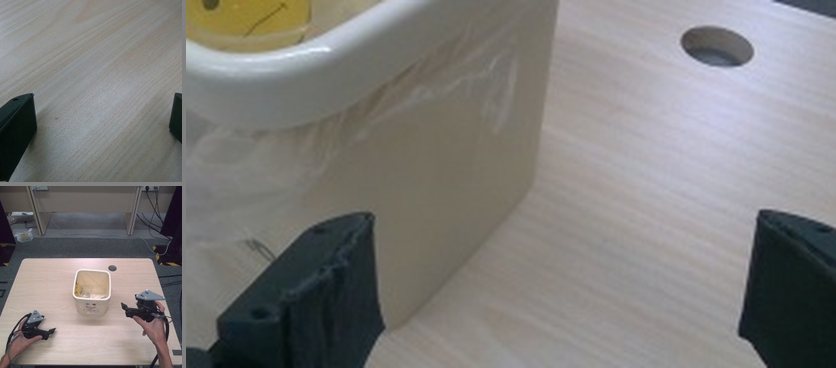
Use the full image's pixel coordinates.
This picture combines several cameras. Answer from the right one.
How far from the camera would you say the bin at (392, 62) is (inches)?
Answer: About 5.7 inches.
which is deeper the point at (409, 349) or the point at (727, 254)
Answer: The point at (727, 254).
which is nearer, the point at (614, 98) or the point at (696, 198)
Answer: The point at (696, 198).
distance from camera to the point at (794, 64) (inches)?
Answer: About 14.8 inches.
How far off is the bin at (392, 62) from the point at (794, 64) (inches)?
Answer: About 12.7 inches.
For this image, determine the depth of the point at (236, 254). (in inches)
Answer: About 10.4 inches.
